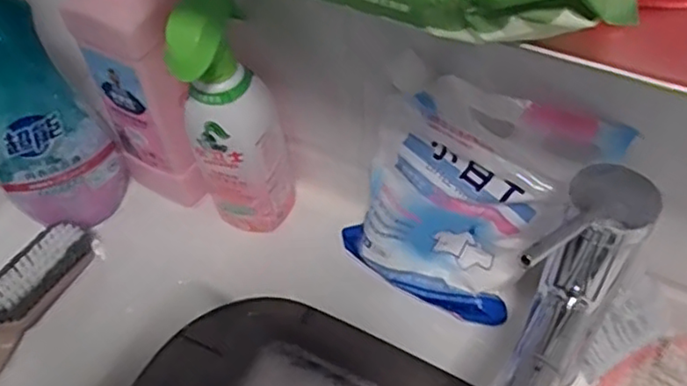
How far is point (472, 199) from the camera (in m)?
0.44
